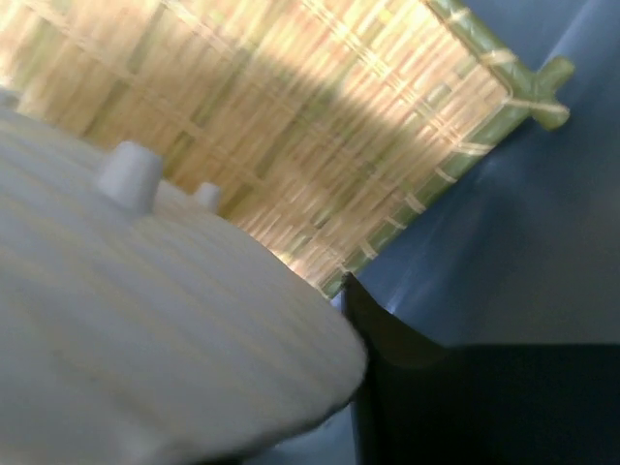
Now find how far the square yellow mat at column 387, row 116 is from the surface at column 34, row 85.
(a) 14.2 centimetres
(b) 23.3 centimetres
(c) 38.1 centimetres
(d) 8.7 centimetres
(a) 14.2 centimetres
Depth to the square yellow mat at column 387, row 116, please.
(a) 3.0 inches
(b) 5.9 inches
(b) 5.9 inches
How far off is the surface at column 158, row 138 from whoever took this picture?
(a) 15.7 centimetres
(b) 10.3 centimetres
(a) 15.7 centimetres
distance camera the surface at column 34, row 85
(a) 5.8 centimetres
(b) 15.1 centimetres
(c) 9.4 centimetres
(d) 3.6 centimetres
(b) 15.1 centimetres
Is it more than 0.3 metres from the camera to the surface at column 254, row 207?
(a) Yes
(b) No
(b) No
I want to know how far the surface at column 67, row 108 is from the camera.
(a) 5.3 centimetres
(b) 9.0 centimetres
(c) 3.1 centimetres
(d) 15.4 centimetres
(d) 15.4 centimetres
